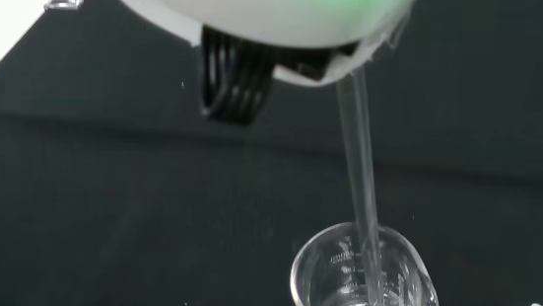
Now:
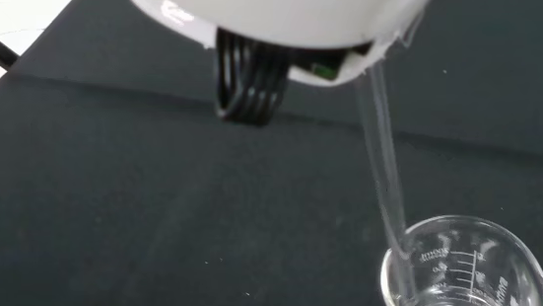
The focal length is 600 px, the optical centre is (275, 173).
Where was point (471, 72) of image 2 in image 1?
[389, 96]
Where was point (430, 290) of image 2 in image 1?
[343, 290]
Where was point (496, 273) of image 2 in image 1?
[393, 271]
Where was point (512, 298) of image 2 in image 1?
[409, 292]
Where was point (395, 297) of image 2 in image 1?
[304, 296]
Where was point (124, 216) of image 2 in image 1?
[73, 240]
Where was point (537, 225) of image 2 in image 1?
[443, 230]
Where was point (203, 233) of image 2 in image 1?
[146, 251]
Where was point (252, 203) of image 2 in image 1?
[192, 222]
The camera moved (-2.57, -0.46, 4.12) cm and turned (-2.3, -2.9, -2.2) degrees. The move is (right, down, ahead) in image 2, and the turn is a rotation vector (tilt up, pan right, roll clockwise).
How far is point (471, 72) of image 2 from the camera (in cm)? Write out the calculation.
In image 1: (389, 96)
Lens distortion: small
Corrected for the turn = (389, 96) rotated by (2.3, 2.9, 2.2) degrees = (425, 75)
Disparity in x = 425 - 471 = -46 px
Pixels from centre = 425 - 275 = 150 px
Depth = (focal length * move right - pixels from centre * move ahead) / disparity = (600 * (-2.57) - 150 * 4.12) / (-46) = (-1542 - 618) / (-46) = -2160 / (-46) = 47.0 cm
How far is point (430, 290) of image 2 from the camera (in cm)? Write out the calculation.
In image 1: (343, 290)
Lens distortion: small
Corrected for the turn = (343, 290) rotated by (2.3, 2.9, 2.2) degrees = (369, 269)
Disparity in x = 369 - 430 = -61 px
Pixels from centre = 369 - 275 = 94 px
Depth = (focal length * move right - pixels from centre * move ahead) / disparity = (600 * (-2.57) - 94 * 4.12) / (-61) = (-1542 - 387.28) / (-61) = -1929.28 / (-61) = 31.6 cm
